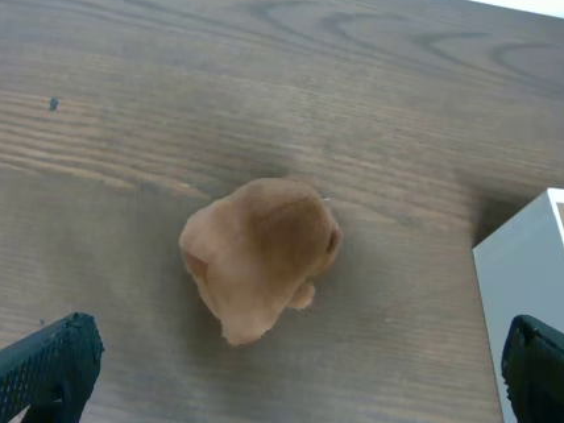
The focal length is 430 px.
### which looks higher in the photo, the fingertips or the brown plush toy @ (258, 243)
the brown plush toy @ (258, 243)

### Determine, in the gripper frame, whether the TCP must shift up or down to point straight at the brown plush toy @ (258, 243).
down

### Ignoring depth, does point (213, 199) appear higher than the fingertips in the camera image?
yes

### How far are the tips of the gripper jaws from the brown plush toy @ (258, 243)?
~160 mm

